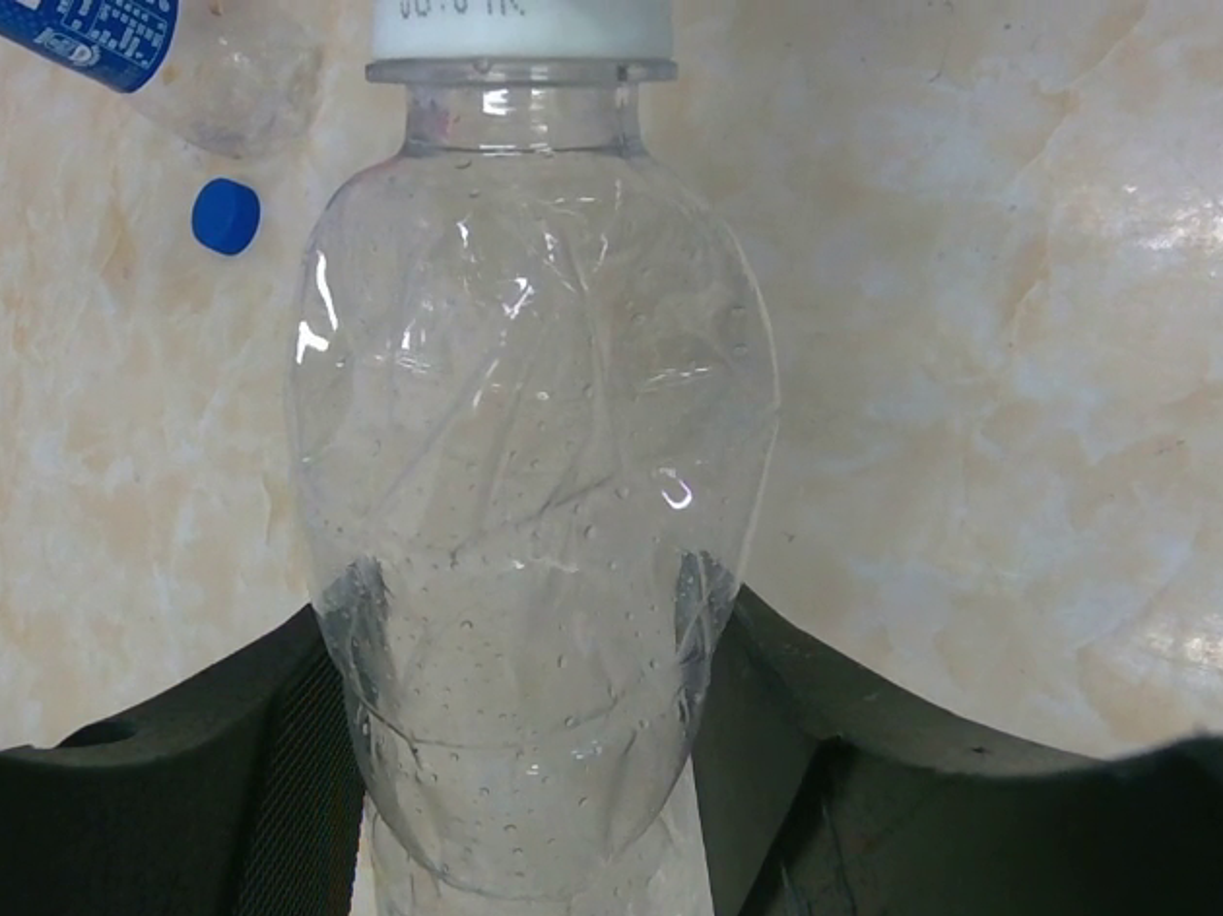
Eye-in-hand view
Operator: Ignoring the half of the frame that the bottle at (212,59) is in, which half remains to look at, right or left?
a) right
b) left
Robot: a
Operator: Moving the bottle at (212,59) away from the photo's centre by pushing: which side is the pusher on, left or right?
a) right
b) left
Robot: a
